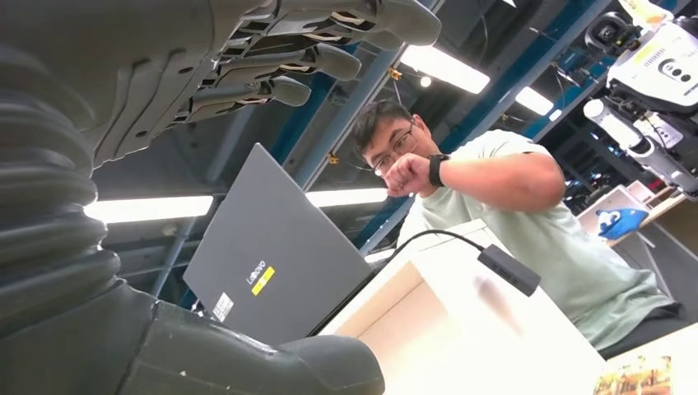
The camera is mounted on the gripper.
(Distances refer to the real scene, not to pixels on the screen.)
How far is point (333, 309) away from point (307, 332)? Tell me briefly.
Somewhere around 6.6 centimetres.
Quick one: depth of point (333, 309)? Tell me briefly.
Roughly 49.4 centimetres.
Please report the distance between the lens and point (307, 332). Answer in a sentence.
It's roughly 52.2 centimetres from the lens.
